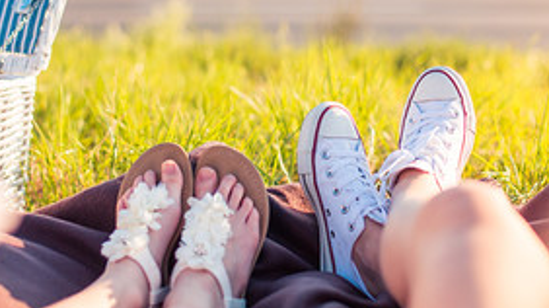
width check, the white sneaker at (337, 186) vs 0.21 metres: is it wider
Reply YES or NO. NO
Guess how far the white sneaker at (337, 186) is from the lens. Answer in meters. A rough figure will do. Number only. 1.7
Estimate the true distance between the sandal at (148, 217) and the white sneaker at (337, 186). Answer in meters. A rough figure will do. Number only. 0.3
